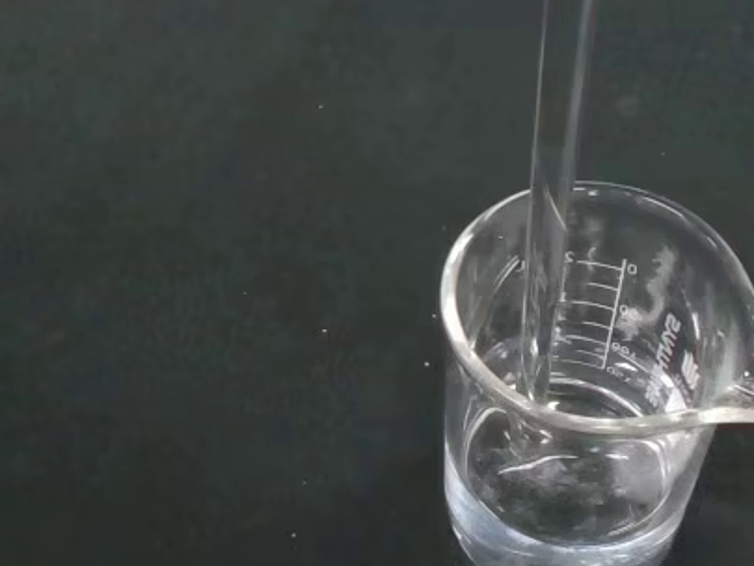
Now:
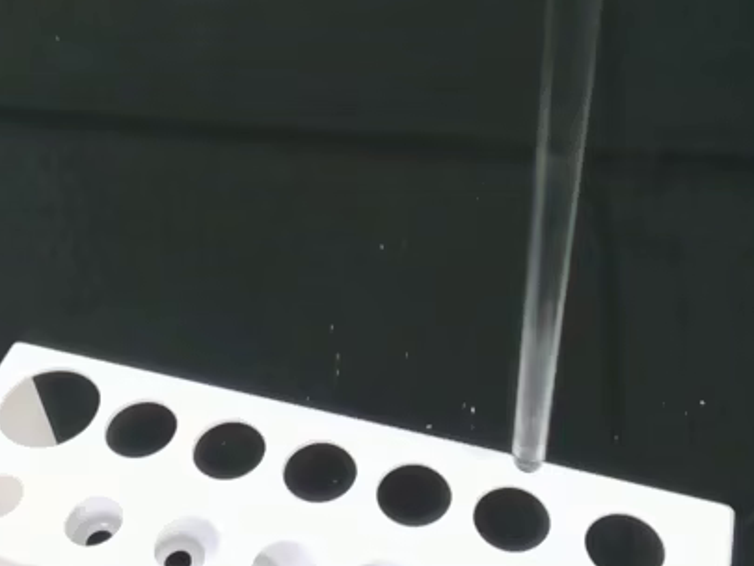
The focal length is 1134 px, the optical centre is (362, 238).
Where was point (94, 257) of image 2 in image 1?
out of view
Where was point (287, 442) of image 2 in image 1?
out of view
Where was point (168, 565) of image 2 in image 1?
out of view
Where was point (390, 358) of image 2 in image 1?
out of view
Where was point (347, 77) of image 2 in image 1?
out of view
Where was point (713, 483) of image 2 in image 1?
out of view
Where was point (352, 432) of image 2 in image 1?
out of view
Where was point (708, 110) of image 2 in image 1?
out of view
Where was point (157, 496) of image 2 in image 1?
out of view
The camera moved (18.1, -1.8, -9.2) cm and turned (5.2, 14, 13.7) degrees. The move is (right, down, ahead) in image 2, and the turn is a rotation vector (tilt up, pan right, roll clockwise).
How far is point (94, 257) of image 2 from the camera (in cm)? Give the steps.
Match in image 1: out of view, so can't triangulate
Estimated depth ≈ 52.0 cm
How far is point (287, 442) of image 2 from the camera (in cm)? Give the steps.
Match in image 1: out of view, so can't triangulate
Estimated depth ≈ 34.4 cm
